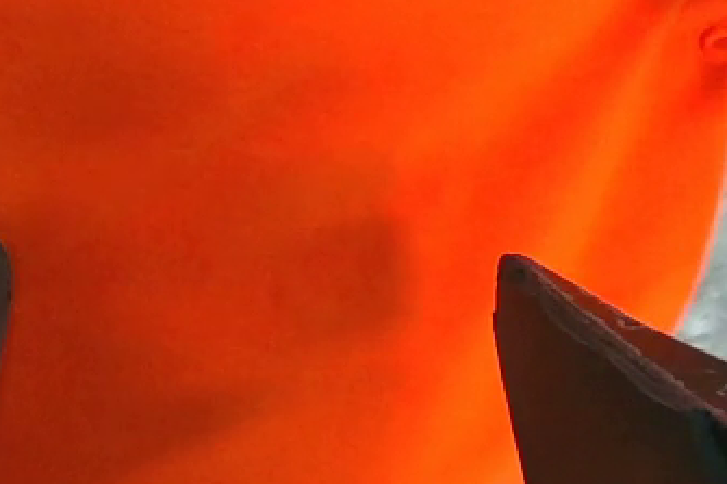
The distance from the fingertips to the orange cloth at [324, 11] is 6.2 centimeters.
